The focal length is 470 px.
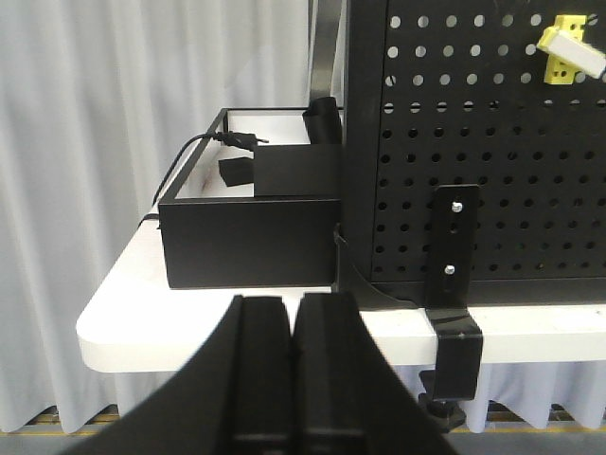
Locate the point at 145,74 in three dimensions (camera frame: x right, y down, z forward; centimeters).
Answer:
(-30.5, -27.5, 97.7)

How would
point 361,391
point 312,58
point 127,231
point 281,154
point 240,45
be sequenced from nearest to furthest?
1. point 361,391
2. point 281,154
3. point 312,58
4. point 240,45
5. point 127,231

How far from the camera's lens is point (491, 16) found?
0.877 feet

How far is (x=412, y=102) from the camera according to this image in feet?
0.932

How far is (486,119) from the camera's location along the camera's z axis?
28.8 centimetres

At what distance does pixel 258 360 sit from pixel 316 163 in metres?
0.277

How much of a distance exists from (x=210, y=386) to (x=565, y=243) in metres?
0.320

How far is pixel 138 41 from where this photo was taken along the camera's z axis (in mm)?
955

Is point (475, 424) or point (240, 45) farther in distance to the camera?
point (475, 424)

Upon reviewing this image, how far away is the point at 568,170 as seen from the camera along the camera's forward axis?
0.985 feet

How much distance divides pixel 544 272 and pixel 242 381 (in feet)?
1.016

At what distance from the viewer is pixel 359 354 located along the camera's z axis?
0.278 ft

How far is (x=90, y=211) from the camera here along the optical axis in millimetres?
1069

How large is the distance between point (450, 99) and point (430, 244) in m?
0.096

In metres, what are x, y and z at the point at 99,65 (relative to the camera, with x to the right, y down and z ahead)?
(-0.409, -0.300, 1.003)

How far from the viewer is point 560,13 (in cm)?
26.6

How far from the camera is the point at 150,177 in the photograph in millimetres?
1071

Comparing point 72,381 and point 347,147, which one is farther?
point 72,381

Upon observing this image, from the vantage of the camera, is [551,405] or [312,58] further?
[551,405]

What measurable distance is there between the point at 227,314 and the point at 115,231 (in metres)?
1.098

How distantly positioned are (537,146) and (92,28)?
943 millimetres

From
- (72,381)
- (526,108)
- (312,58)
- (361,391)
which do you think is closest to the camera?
(361,391)

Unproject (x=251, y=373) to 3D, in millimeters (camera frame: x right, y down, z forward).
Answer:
(-7, 29, 82)
